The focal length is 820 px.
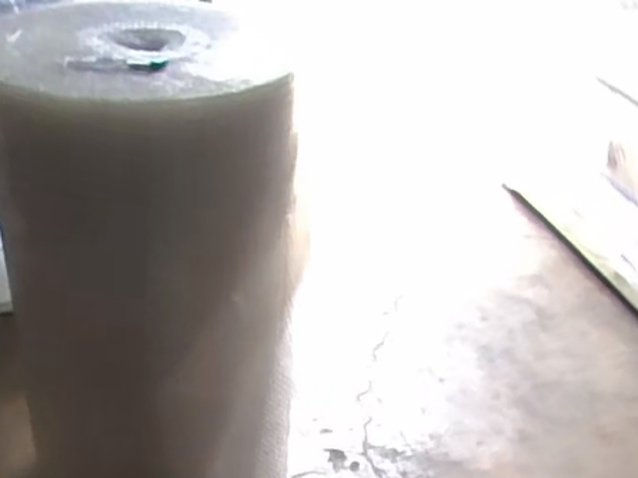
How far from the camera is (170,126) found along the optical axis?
1.25 m

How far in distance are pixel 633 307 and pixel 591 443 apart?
822 mm

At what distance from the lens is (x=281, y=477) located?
1.65 metres

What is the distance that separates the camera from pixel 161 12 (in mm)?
1436

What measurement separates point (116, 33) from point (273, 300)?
523mm

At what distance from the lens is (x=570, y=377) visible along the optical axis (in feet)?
7.51

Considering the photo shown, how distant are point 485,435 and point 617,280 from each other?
80.3 centimetres

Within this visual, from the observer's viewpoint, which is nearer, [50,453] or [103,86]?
[103,86]

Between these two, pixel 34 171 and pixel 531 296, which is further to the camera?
pixel 531 296

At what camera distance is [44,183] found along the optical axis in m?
1.41

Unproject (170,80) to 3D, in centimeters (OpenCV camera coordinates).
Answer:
(-21.3, -22.7, 117.4)

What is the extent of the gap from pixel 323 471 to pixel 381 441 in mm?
187

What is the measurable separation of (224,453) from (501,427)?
88.2 cm

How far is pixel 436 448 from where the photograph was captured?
2.06m

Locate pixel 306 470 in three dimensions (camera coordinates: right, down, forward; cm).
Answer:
(-3.2, 55.5, 195.0)

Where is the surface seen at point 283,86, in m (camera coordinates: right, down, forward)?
(-0.054, -0.226, 1.219)

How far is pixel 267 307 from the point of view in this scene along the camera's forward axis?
143.1 centimetres

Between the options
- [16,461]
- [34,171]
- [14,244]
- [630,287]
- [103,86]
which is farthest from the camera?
[630,287]

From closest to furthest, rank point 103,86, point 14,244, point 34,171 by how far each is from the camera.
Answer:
point 103,86 → point 34,171 → point 14,244

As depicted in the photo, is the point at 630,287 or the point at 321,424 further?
the point at 630,287

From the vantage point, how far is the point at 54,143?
129.2 centimetres

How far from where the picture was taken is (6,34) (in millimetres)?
1335

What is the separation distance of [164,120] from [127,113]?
0.06 m
